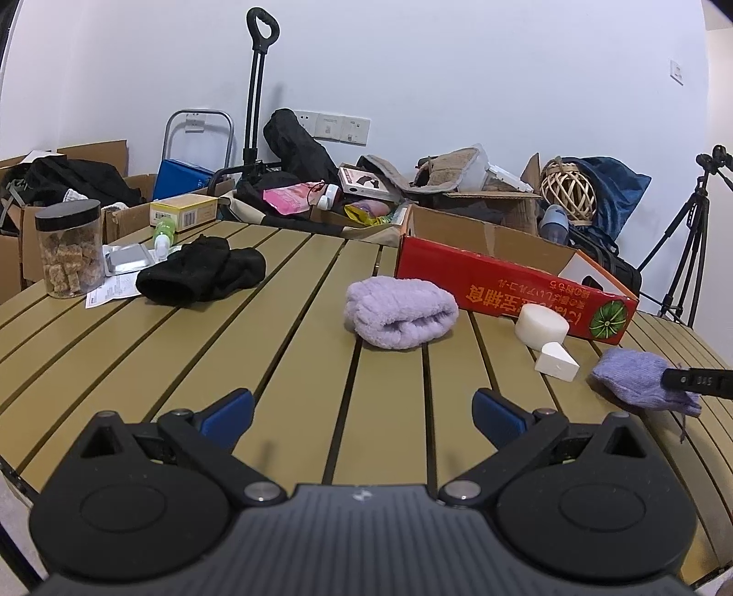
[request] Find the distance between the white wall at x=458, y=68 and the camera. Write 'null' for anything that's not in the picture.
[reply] 88.1 centimetres
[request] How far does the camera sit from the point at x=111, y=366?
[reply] 20.9 centimetres
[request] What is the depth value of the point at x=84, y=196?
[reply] 58.5 centimetres
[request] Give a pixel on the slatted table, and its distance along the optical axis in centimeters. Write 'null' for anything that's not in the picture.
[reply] x=137, y=339, 24.3 centimetres
